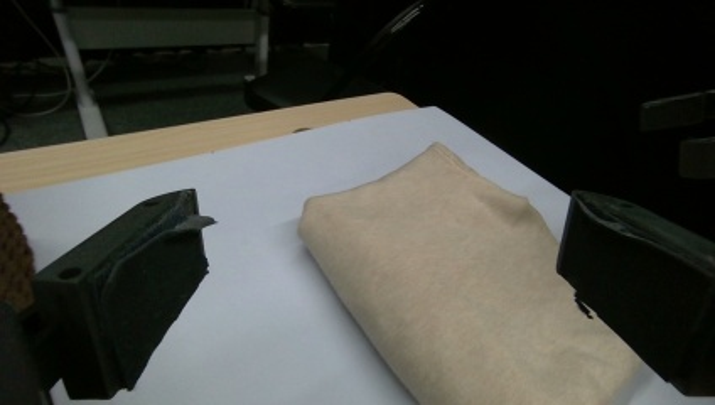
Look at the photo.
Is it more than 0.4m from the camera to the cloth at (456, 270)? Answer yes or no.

No

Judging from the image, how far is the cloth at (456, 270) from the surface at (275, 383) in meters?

Approximately 0.159m

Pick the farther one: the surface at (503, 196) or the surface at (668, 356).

The surface at (503, 196)

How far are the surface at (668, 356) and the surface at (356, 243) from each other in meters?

Approximately 0.237m

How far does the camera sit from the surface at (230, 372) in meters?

Approximately 0.250m

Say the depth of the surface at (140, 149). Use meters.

Approximately 0.430m

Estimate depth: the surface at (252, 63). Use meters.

Approximately 2.088m

